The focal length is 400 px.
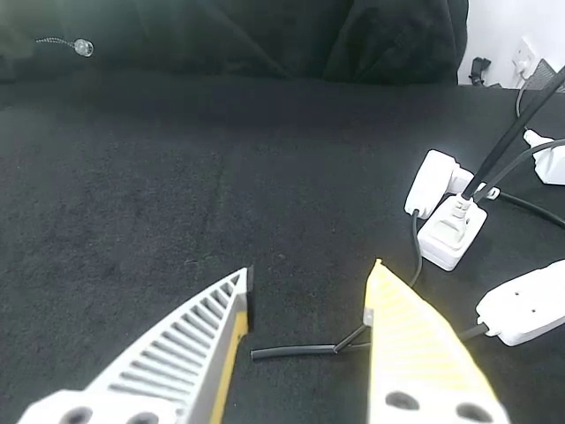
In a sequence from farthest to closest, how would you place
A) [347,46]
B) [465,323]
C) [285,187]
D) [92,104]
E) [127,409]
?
[347,46] > [92,104] > [285,187] > [465,323] > [127,409]

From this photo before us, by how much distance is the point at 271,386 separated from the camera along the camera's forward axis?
0.210 m

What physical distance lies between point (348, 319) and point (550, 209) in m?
0.189

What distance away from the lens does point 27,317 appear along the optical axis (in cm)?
23.2

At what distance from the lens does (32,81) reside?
1.349 feet

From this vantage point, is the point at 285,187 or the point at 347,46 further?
the point at 347,46

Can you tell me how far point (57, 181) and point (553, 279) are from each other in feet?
1.127

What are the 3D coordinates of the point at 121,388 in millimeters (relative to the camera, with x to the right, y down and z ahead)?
(-29, 35, 77)

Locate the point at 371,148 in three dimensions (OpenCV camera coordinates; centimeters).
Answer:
(8.6, -5.1, 34.9)

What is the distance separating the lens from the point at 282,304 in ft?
0.796

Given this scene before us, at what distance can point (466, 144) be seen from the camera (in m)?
0.356

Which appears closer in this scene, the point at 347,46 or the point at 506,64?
the point at 347,46

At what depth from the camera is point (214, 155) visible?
0.338 metres

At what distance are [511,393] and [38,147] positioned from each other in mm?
378

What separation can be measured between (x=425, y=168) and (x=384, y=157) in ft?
0.168

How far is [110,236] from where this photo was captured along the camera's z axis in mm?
274

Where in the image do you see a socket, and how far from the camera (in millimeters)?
[450, 232], 251 millimeters

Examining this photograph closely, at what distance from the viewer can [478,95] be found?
41.3cm
